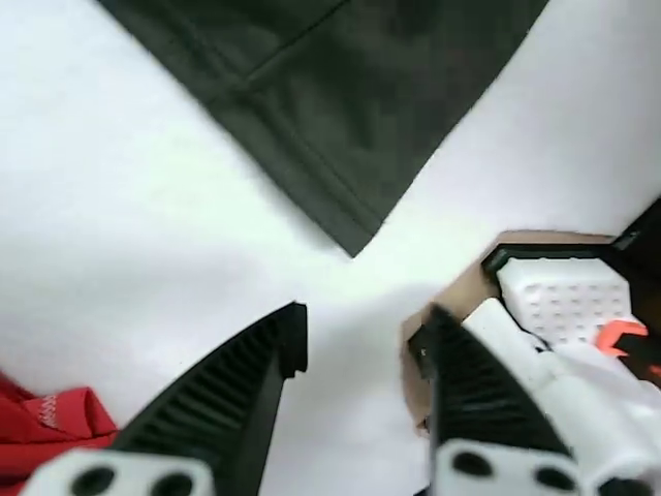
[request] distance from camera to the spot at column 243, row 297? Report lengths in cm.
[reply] around 20.0 centimeters
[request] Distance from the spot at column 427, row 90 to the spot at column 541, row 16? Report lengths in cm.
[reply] around 4.5 centimeters
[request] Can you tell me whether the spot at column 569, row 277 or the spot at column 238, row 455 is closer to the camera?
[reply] the spot at column 238, row 455
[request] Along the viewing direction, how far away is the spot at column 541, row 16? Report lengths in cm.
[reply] around 16.1 centimeters
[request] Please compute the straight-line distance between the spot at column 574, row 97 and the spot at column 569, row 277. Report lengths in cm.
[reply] around 7.7 centimeters
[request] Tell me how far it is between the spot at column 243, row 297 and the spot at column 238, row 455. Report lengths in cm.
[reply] around 12.2 centimeters
